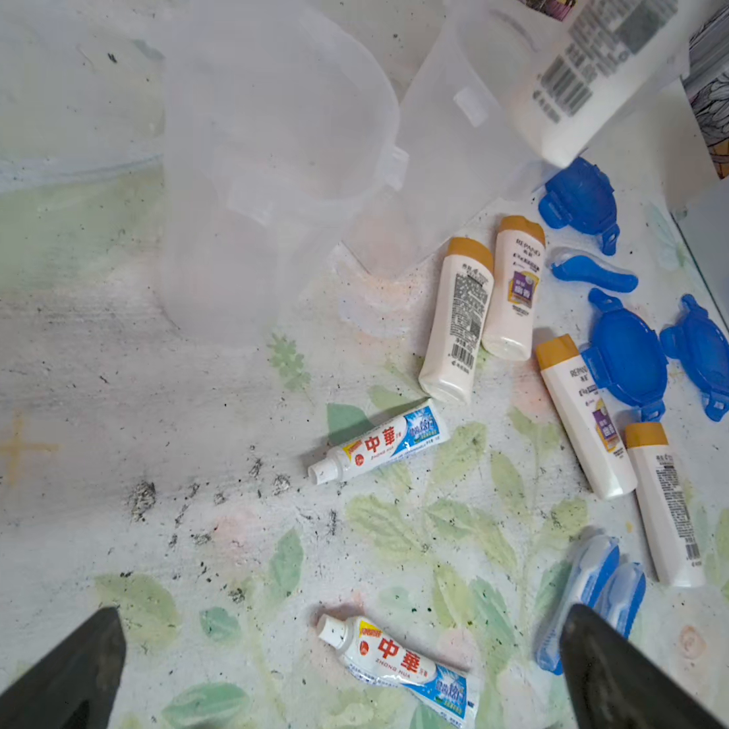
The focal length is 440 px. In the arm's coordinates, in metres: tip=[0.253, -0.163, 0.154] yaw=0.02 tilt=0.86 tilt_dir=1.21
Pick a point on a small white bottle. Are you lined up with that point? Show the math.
Small white bottle: at (522, 237)
Where the gripper would land if it went straight down: (233, 576)
Error right in the image: about 0.212 m
Error up in the image: about 0.234 m
Image right, in the arm's axes = (cos(yaw), sin(yaw)) = (cos(0.02), sin(0.02)) = (1.000, 0.020)
Image up, in the arm's axes = (-sin(yaw), cos(yaw)) = (-0.020, 1.000)
Move = error right * image right + error up * image up = 0.212 * (1.000, 0.020) + 0.234 * (-0.020, 1.000) = (0.207, 0.238) m
New position = tip + move = (0.253, -0.163) + (0.207, 0.238) = (0.460, 0.075) m
Distance to move = sqrt(0.207^2 + 0.238^2) = 0.315 m
Lined up (within 0.02 m)? 0.315 >= 0.02, so no
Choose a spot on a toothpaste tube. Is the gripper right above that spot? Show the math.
Toothpaste tube: at (377, 660)
Where the gripper would land if it went straight down: (233, 576)
Error right in the image: about 0.075 m
Error up in the image: about -0.040 m
Image right, in the arm's axes = (cos(yaw), sin(yaw)) = (cos(0.02), sin(0.02)) = (1.000, 0.020)
Image up, in the arm's axes = (-sin(yaw), cos(yaw)) = (-0.020, 1.000)
Move = error right * image right + error up * image up = 0.075 * (1.000, 0.020) + (-0.040) * (-0.020, 1.000) = (0.076, -0.038) m
New position = tip + move = (0.253, -0.163) + (0.076, -0.038) = (0.329, -0.201) m
Distance to move = sqrt(0.076^2 + (-0.038)^2) = 0.085 m
Lined up (within 0.02 m)? 0.085 >= 0.02, so no
